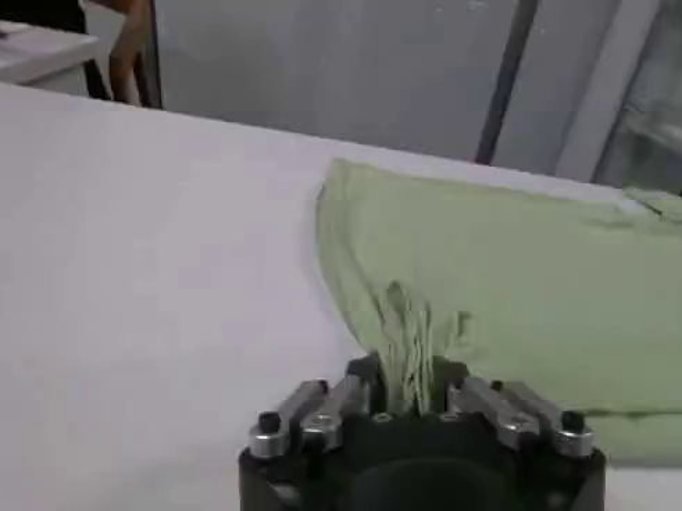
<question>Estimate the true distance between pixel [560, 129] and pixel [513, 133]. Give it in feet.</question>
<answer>Just about 0.6 feet.</answer>
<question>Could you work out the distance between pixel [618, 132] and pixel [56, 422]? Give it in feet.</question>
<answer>It comes to 4.8 feet.</answer>
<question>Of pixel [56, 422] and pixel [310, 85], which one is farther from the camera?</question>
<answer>Pixel [310, 85] is deeper.</answer>
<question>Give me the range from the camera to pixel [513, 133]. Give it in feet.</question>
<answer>I'd estimate 5.6 feet.</answer>
